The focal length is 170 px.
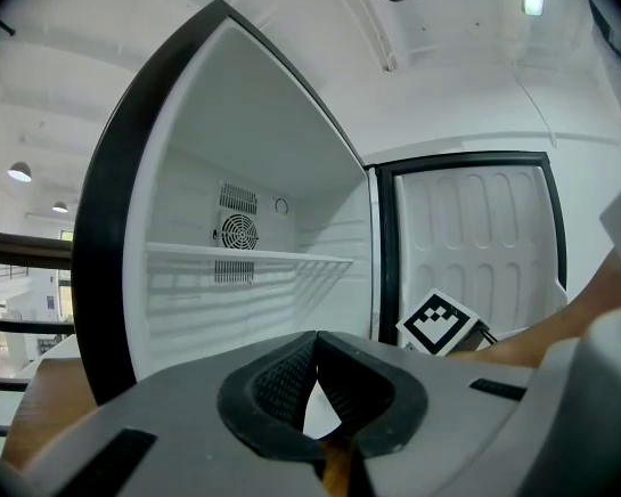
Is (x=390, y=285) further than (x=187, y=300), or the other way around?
(x=390, y=285)

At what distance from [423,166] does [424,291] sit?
0.928 ft

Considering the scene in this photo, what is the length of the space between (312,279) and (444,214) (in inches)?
13.62

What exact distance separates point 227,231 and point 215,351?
0.228 m

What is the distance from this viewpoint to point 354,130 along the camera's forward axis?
2.253 m

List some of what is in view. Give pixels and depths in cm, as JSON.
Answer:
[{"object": "bare shelf", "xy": [247, 254], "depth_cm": 15.4}]

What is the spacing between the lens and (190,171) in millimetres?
255

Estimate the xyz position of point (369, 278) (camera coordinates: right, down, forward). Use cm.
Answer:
(12.9, 6.6, 36.0)

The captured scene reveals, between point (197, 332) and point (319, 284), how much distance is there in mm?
284

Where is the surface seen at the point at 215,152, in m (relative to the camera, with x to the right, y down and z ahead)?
(-0.171, -0.173, 0.266)

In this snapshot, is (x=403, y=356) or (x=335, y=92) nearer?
(x=403, y=356)

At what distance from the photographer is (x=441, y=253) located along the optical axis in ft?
1.005

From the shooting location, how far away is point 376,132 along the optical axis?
206.9 cm

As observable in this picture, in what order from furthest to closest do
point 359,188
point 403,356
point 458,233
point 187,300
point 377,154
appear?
point 377,154 > point 359,188 > point 458,233 > point 187,300 > point 403,356

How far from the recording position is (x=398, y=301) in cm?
32.7

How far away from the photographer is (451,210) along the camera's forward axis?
30.2 cm

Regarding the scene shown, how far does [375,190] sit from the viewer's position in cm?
37.3

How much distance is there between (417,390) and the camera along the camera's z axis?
0.044 meters
